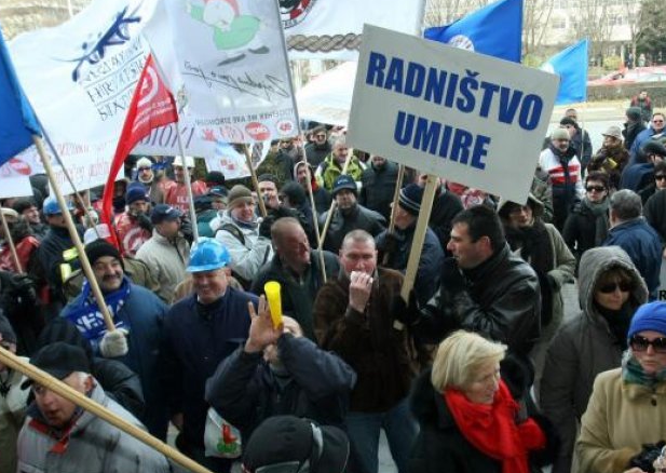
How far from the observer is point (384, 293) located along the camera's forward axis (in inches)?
164

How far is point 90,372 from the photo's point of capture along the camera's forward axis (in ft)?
10.9

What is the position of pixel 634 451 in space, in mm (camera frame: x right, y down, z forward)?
(1152, 823, 3187)

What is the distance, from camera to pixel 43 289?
6.37 m

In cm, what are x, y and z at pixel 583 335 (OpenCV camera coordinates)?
(119, 47, 394)

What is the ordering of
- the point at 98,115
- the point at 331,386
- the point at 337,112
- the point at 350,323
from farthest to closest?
the point at 337,112 → the point at 98,115 → the point at 350,323 → the point at 331,386

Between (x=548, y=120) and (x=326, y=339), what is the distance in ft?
5.01

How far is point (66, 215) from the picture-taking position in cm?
372

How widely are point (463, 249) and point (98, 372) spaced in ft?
6.06

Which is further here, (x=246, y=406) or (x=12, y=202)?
(x=12, y=202)

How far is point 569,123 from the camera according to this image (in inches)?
582

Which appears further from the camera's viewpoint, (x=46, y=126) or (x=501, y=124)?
(x=46, y=126)

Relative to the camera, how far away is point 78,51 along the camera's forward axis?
5.93m

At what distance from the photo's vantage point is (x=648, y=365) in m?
3.21

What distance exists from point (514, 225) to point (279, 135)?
177 centimetres

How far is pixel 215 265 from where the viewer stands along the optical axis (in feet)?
14.8

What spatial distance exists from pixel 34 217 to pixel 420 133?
629cm

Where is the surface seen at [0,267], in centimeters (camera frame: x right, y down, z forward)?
(-310, 29, 768)

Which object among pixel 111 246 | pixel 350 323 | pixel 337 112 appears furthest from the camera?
pixel 337 112

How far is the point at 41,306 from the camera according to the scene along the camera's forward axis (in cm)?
604

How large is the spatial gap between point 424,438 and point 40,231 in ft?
21.2

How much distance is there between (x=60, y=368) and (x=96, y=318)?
60.8 inches

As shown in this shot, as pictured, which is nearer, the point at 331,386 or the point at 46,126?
the point at 331,386
